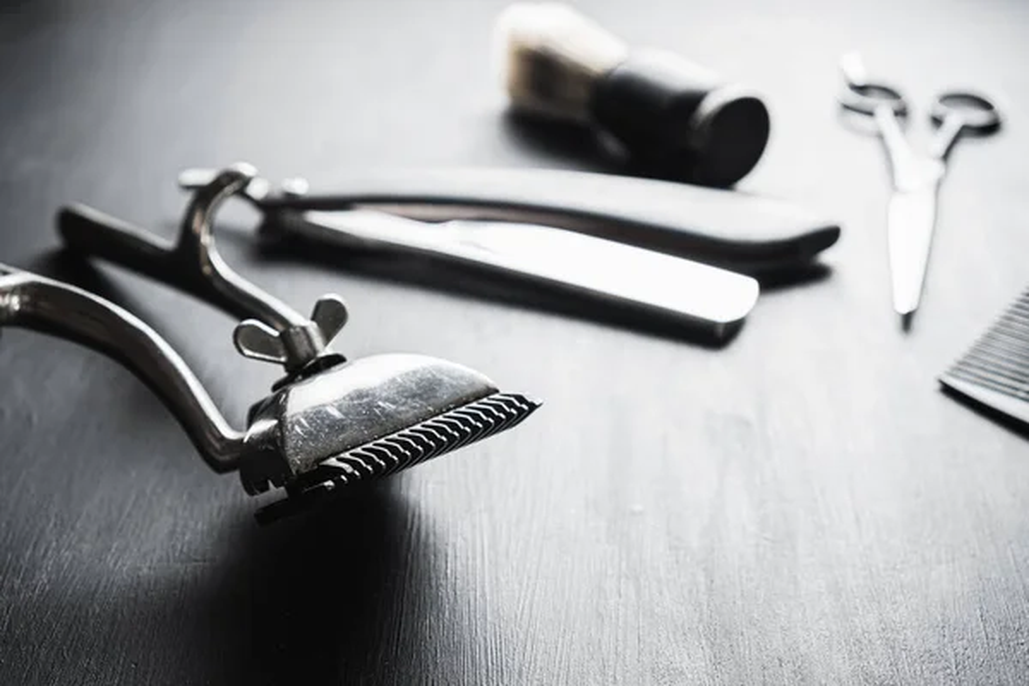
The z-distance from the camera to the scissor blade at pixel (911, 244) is fifty-nine centimetres.
